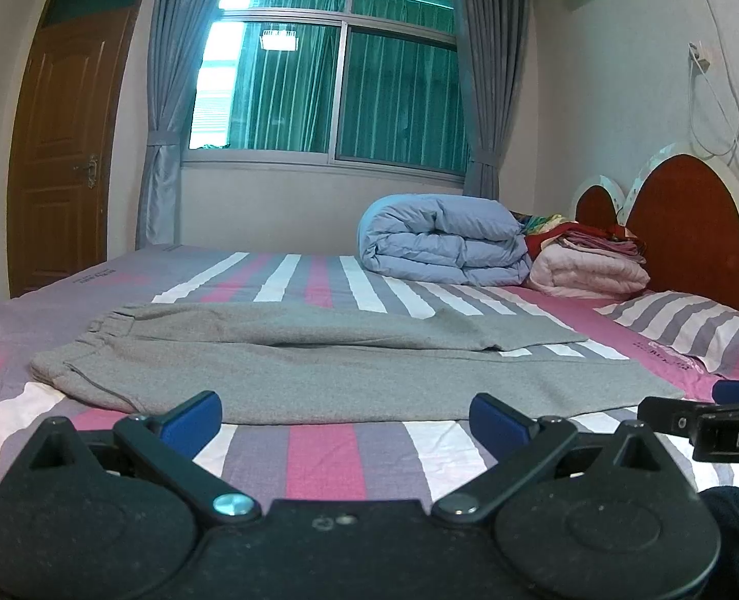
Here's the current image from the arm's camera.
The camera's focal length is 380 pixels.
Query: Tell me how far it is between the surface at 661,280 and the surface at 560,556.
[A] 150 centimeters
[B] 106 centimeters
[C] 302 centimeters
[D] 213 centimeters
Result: A
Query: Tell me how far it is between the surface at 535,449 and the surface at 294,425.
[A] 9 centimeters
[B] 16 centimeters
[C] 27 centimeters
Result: C
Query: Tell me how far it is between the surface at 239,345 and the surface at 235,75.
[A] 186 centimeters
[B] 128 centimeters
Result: A
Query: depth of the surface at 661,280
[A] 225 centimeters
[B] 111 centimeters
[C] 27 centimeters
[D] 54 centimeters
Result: B
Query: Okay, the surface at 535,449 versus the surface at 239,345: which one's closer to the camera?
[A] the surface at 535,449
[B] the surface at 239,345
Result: A
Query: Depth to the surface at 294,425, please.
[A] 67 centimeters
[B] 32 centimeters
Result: B
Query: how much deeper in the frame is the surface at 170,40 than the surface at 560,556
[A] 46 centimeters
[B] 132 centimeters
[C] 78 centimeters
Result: B
